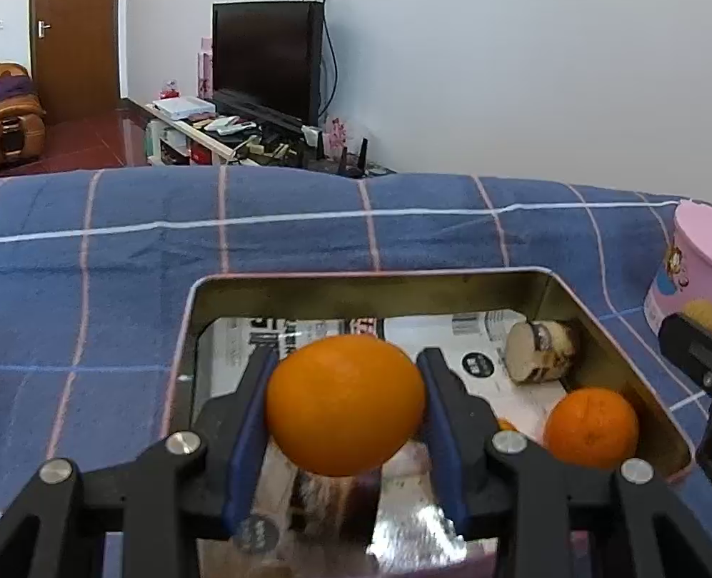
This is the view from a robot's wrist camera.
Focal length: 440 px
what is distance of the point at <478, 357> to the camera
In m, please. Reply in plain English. Close to 0.244 m.
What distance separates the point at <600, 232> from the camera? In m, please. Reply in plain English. Close to 0.302 m.
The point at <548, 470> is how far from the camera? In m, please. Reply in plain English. It's 0.068 m away.
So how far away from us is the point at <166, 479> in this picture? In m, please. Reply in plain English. Close to 0.065 m.
